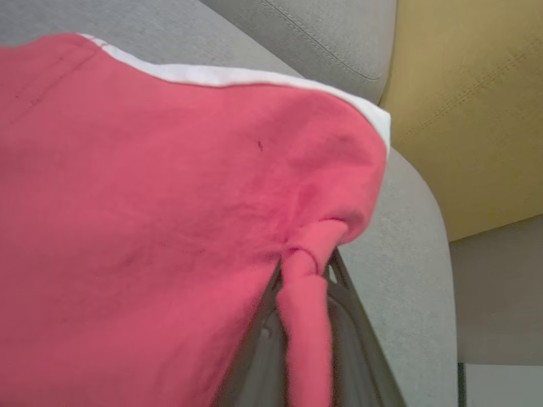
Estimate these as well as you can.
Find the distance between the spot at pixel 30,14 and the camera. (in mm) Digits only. 164
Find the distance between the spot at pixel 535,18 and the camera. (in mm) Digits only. 269
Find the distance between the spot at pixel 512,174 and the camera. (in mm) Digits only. 354
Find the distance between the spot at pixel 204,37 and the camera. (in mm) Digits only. 234
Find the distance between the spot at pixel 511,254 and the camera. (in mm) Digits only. 431
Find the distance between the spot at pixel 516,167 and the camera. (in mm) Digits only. 343
